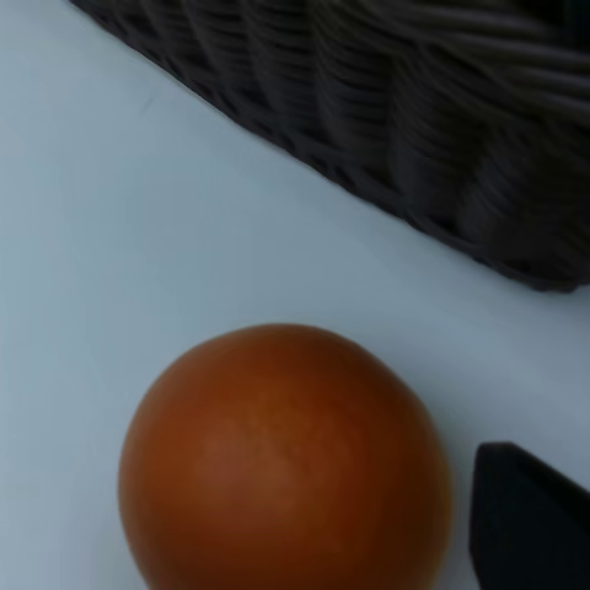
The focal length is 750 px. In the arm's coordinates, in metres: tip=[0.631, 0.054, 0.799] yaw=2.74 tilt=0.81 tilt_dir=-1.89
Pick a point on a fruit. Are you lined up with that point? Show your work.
Fruit: pixel (283, 456)
Going straight down, the gripper lands at: (216, 494)
Offset right in the picture ~ 0.012 m
Offset up in the picture ~ 0.005 m
Picture right, in the arm's axes = (cos(yaw), sin(yaw)) = (cos(2.74), sin(2.74)) = (-0.920, 0.391)
Picture up, in the arm's axes = (-sin(yaw), cos(yaw)) = (-0.391, -0.920)
Move = offset right * picture right + offset up * picture up = 0.012 * (-0.920, 0.391) + 0.005 * (-0.391, -0.920) = (-0.013, 0.000) m
Target = tip + move = (0.631, 0.054) + (-0.013, 0.000) = (0.618, 0.054) m
Length of the move = sqrt((-0.013)**2 + 0.000**2) = 0.013 m
Lined up (within 0.02 m)? 0.013 < 0.02, so yes
